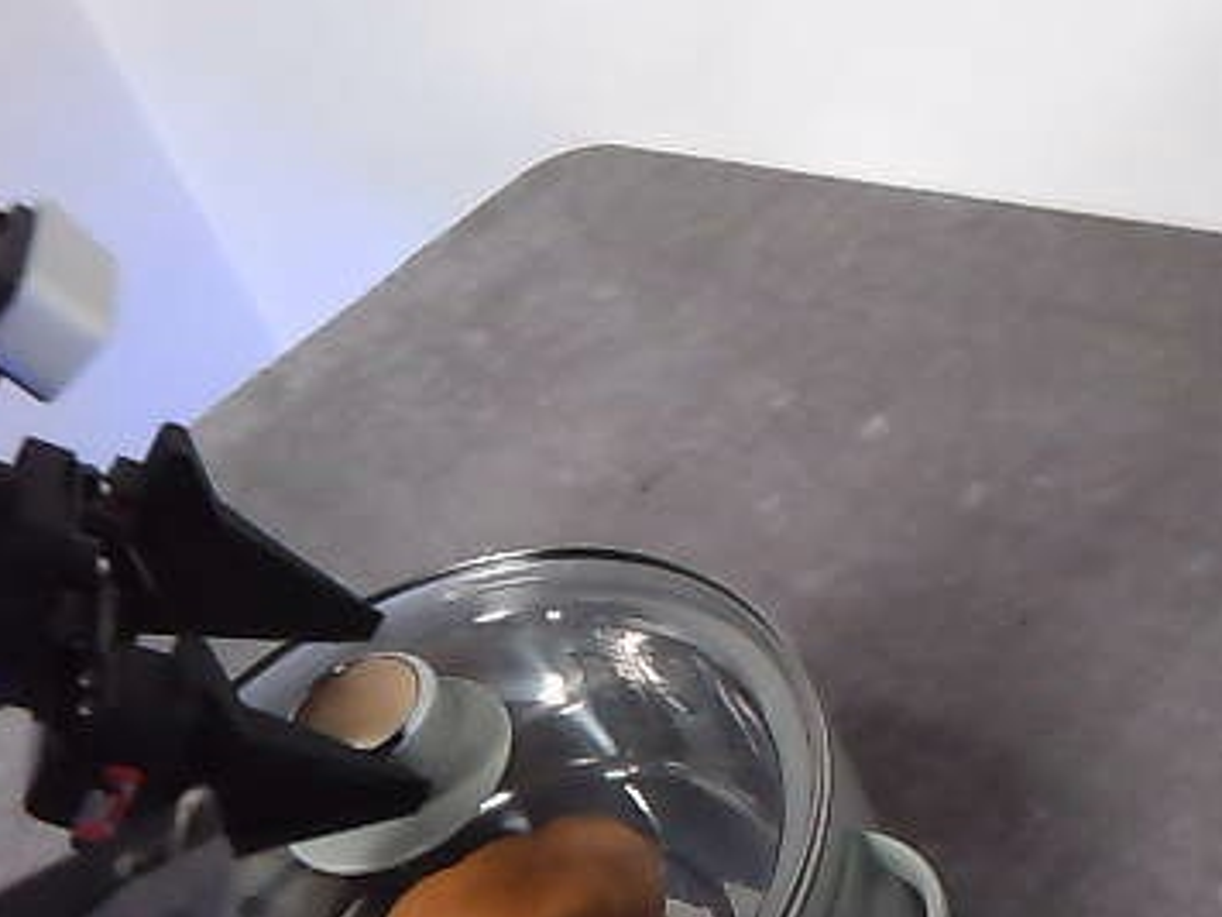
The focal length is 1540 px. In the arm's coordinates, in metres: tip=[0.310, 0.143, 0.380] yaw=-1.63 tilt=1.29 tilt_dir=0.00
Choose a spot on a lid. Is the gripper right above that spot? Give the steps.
Lid: pixel (688, 719)
Going straight down, the gripper lands: below the image
Gap right in the image ≈ -0.085 m
Gap up in the image ≈ 0.294 m
Image right, in the arm's axes = (cos(yaw), sin(yaw)) = (cos(-1.63), sin(-1.63)) = (-0.059, -0.998)
Image up, in the arm's axes = (-sin(yaw), cos(yaw)) = (0.998, -0.059)
Move = gap right × image right + gap up × image up = -0.085 × (-0.059, -0.998) + 0.294 × (0.998, -0.059) = (0.298, 0.067) m
New position = tip + move = (0.310, 0.143) + (0.298, 0.067) = (0.608, 0.210) m
Length of the move = √(0.298² + 0.067²) = 0.305 m
Lined up (within 0.02 m)? 0.305 ≥ 0.02, so no
